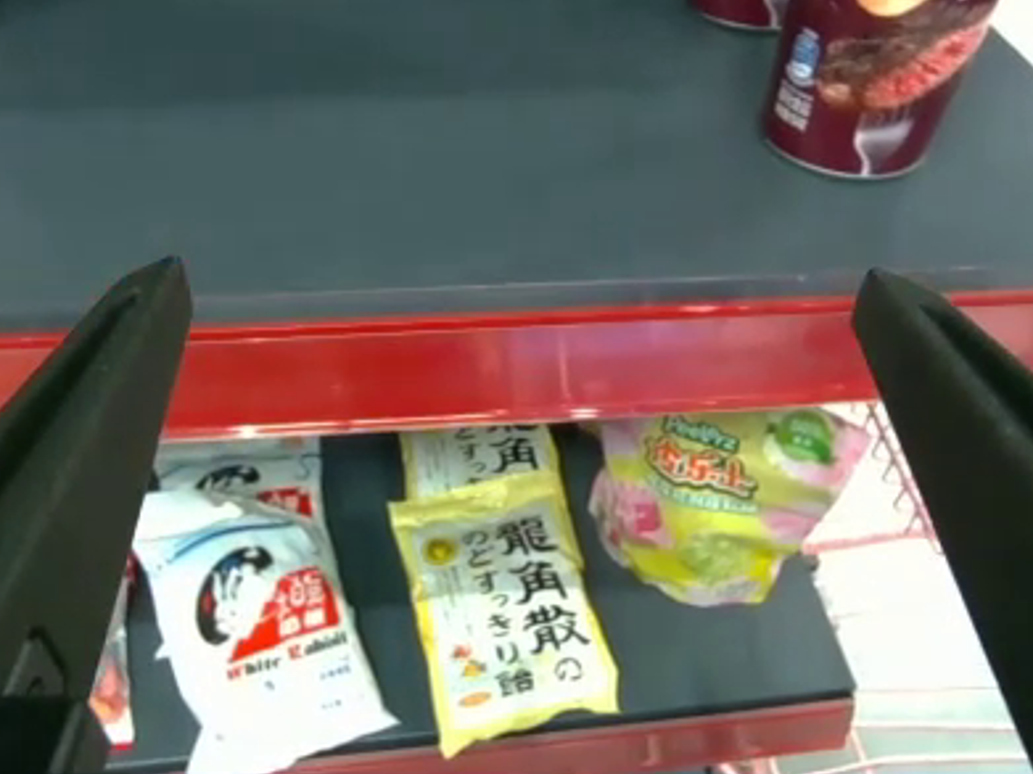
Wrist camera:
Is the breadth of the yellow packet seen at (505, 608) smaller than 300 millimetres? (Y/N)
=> Y
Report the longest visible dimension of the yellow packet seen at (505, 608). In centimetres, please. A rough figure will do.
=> 18 centimetres
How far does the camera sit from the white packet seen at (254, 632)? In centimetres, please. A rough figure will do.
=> 58 centimetres
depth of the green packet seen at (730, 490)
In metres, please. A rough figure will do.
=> 0.57 metres
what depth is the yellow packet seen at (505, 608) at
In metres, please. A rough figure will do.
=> 0.61 metres
